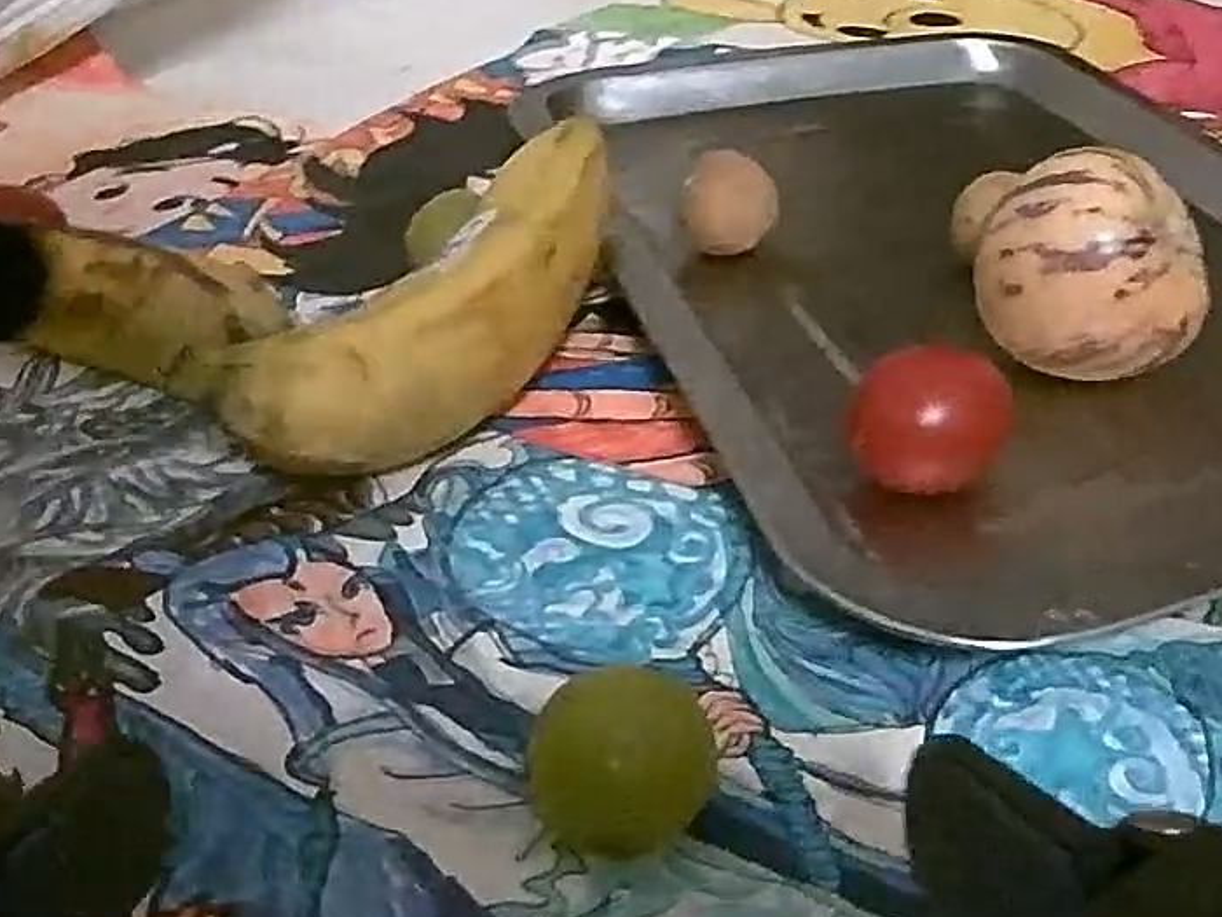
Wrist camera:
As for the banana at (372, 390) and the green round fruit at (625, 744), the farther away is the banana.
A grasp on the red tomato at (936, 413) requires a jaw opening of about 3.0 centimeters.
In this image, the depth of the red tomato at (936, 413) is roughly 23.1 centimeters.
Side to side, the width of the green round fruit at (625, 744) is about 2.6 centimeters.
